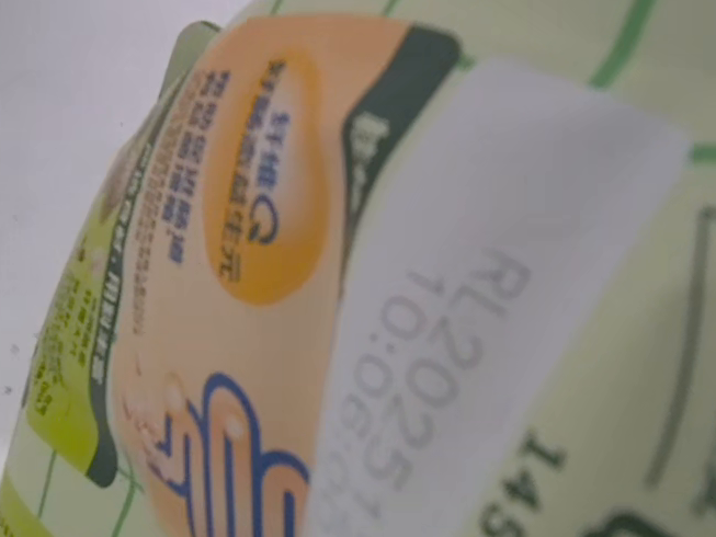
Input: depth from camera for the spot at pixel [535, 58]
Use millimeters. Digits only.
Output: 66
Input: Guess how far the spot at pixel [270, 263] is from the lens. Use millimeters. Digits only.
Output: 84
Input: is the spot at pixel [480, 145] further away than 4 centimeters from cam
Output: yes
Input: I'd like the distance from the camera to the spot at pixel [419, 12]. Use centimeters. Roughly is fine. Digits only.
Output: 7
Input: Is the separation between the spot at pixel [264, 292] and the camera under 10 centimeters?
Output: yes
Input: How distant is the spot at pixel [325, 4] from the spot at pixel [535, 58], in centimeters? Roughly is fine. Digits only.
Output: 3
